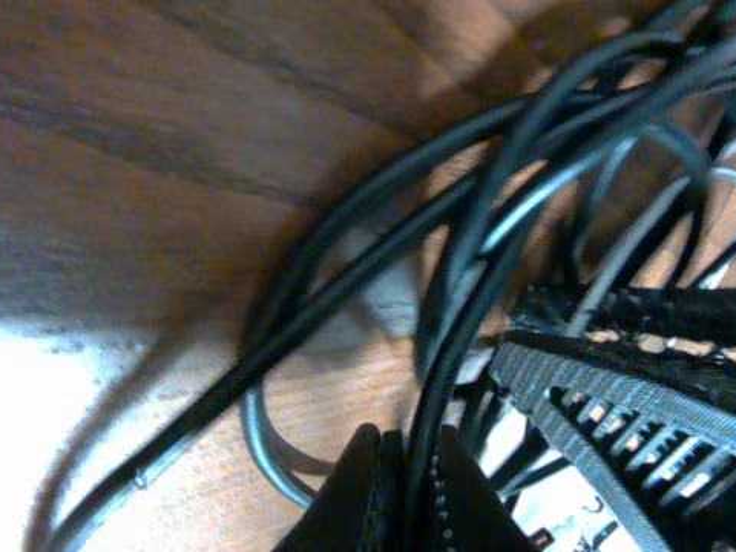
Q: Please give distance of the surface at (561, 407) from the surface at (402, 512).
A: 4.7 cm.
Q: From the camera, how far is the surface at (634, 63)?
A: 9.2 cm.
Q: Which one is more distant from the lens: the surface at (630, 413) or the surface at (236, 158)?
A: The surface at (630, 413).
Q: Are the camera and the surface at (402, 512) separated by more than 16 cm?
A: No.
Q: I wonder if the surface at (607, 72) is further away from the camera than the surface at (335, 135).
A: Yes.
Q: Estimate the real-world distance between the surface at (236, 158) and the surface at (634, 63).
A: 7.9 cm.
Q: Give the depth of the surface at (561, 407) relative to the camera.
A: 10.8 cm.
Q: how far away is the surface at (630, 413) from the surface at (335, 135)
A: 8.1 cm.
